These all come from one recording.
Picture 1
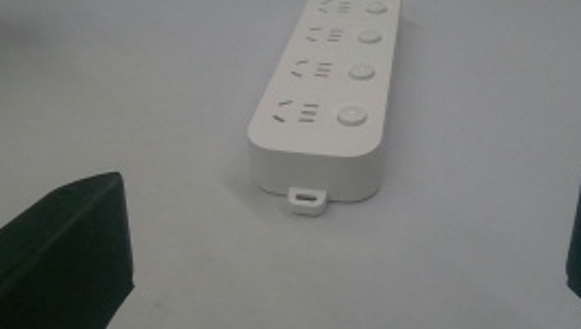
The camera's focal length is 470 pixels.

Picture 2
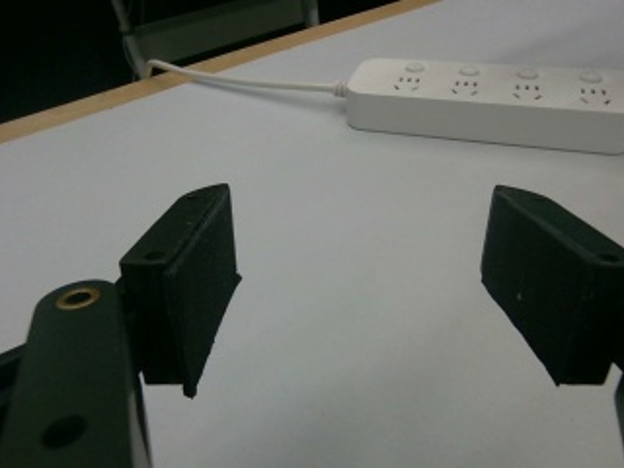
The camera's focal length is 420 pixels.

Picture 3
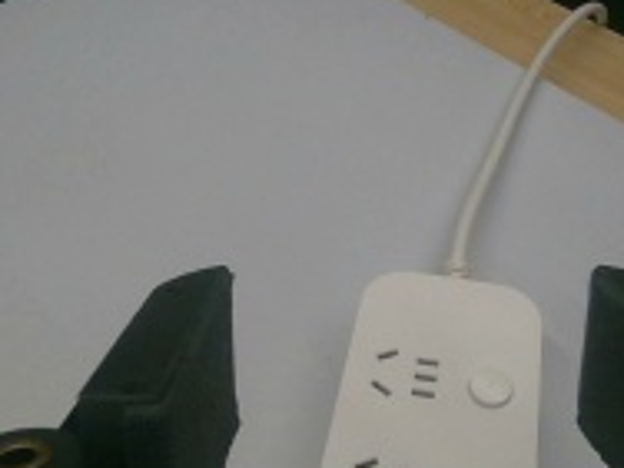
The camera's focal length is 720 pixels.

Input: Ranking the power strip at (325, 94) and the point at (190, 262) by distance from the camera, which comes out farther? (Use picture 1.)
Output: The power strip at (325, 94)
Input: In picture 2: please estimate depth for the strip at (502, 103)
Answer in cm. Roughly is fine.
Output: 28 centimeters
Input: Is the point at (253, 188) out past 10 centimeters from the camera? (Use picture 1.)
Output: Yes
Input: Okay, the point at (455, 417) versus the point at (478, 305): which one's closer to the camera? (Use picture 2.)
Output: The point at (455, 417)
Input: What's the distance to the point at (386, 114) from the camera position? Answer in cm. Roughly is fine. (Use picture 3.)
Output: 39 centimeters
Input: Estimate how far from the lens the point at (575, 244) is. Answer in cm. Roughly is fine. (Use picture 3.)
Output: 33 centimeters
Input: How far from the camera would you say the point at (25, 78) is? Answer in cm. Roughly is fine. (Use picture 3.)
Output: 43 centimeters
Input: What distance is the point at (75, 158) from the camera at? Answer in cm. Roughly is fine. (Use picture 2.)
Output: 35 centimeters
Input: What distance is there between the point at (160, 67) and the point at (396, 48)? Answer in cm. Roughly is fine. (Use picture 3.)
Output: 14 centimeters
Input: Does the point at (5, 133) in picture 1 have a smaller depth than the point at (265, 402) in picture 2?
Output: No
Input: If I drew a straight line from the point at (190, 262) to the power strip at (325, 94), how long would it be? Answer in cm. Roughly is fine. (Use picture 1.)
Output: 11 centimeters
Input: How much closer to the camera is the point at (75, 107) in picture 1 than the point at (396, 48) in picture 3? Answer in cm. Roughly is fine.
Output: 13 centimeters
